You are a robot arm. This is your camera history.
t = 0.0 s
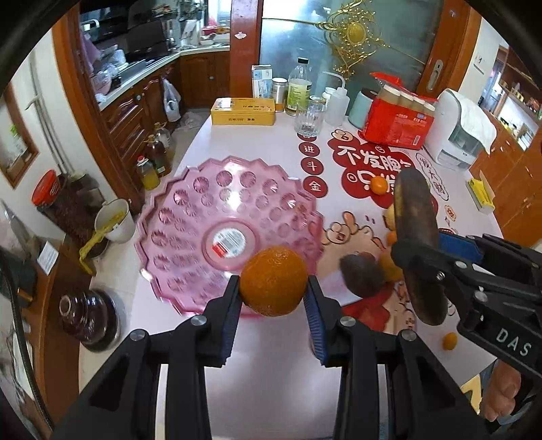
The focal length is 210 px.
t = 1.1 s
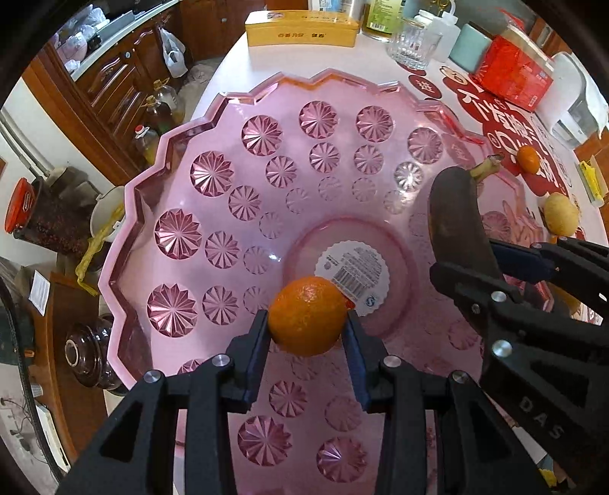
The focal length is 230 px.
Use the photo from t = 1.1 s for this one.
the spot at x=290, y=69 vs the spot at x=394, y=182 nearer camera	spot at x=394, y=182
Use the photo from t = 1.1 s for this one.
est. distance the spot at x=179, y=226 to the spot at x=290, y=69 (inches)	10.2
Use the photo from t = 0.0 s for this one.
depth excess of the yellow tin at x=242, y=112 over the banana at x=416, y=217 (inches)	15.7
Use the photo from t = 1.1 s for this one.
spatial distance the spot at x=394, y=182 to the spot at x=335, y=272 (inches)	3.2
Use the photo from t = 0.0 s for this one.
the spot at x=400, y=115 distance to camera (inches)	18.1
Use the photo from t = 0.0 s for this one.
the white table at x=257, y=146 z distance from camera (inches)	19.1
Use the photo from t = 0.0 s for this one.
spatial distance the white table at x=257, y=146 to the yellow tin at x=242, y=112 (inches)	5.0
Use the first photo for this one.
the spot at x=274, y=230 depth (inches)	13.5
